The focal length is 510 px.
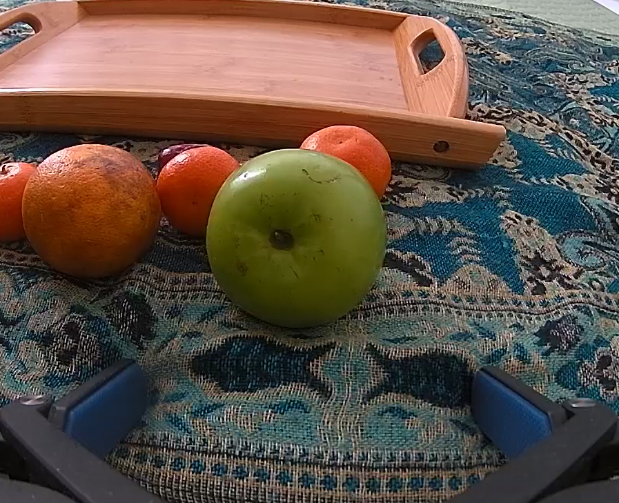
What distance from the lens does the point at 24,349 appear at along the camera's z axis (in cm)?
14.6

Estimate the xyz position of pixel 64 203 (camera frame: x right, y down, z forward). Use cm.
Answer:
(-8.1, -1.6, 15.7)

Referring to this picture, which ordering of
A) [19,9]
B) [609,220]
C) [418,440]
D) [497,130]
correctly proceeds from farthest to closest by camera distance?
[19,9], [497,130], [609,220], [418,440]

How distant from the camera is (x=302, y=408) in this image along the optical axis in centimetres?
13.8

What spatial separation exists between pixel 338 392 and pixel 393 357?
0.87 inches

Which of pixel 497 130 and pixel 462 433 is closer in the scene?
pixel 462 433

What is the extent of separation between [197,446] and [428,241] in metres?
0.121

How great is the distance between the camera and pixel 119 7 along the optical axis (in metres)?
0.439

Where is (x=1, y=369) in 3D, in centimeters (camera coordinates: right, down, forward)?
(-9.7, 3.7, 13.9)

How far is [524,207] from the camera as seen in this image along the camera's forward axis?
0.225 m

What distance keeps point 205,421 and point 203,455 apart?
0.011 m

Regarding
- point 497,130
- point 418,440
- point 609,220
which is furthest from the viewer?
point 497,130

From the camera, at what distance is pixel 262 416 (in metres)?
0.136

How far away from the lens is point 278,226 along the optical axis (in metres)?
0.147

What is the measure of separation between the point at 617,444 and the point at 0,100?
309mm

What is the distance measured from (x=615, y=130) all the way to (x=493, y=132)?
163mm

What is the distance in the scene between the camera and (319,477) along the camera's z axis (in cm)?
12.2

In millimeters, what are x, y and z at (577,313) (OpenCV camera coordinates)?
(98, 23, 170)

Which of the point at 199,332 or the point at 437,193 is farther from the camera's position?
the point at 437,193

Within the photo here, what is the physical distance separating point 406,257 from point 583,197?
0.353 ft

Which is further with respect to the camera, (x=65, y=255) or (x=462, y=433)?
(x=65, y=255)

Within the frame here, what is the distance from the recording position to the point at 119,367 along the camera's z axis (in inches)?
4.82

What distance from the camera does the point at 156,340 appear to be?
6.13 inches
